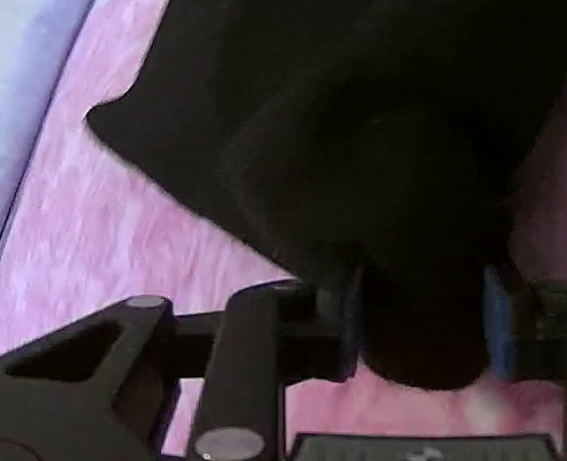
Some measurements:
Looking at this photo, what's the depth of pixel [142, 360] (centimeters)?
Roughly 9 cm

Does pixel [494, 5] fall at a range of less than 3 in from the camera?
No

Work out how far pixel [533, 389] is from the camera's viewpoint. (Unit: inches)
Roughly 5 in

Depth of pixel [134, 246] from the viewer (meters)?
Roughly 0.42 m

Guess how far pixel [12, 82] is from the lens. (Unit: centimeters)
Roughly 86 cm

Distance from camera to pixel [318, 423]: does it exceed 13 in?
No

